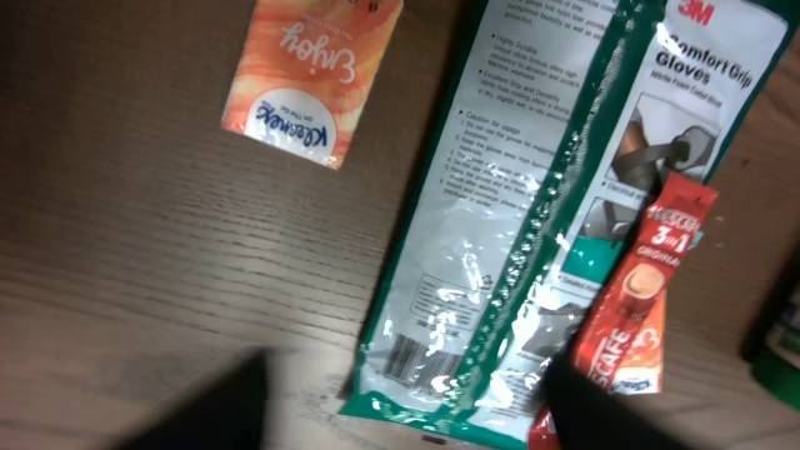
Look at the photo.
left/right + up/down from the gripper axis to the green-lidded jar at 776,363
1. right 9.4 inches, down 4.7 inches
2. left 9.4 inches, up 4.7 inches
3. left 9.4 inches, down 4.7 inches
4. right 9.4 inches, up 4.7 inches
1
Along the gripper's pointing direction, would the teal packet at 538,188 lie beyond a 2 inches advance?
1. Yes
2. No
1
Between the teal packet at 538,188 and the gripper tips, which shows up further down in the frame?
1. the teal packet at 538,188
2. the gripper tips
2
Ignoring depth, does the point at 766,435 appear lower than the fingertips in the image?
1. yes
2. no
1
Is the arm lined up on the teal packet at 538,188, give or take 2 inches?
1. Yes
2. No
2
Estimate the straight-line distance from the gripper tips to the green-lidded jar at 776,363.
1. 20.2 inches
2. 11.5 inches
2
